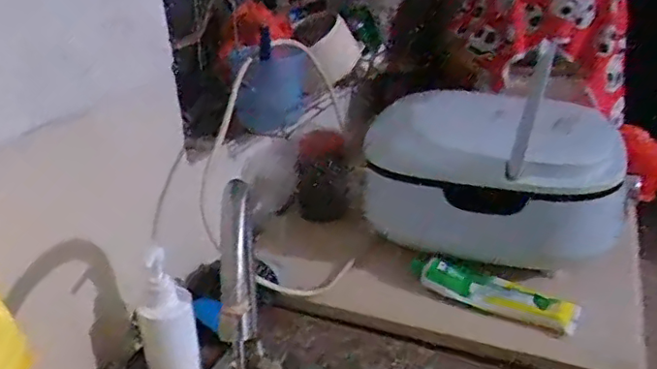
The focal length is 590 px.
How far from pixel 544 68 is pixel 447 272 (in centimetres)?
46.9

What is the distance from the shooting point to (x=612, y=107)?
3.458 feet

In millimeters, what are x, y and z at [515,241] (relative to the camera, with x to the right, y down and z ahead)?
(223, 68, 706)

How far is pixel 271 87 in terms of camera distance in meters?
0.781

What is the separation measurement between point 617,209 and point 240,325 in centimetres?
48.0

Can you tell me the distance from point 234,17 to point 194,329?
37.1cm

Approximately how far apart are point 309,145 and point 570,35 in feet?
1.667

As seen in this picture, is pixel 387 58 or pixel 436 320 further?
pixel 387 58

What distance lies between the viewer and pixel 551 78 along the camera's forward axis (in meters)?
1.021

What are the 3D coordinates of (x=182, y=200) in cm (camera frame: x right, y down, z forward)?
(-17.7, 2.0, 72.0)

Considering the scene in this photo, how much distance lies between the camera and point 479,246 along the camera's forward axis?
2.375 feet

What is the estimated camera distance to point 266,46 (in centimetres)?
73.4

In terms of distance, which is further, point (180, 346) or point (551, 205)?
point (551, 205)

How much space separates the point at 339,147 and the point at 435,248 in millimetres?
228

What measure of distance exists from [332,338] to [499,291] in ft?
0.666

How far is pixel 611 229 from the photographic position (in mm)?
684

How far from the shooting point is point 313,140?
2.829 ft

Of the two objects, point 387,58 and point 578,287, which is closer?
point 578,287

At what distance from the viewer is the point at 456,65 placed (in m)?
1.191

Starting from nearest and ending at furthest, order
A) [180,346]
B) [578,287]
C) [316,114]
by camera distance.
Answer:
[180,346]
[578,287]
[316,114]

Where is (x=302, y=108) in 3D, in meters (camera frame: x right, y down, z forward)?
(-0.036, -0.105, 0.824)

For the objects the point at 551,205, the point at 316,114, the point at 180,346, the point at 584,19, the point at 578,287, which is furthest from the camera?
the point at 584,19

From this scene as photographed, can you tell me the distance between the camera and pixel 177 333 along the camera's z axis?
58.0 cm
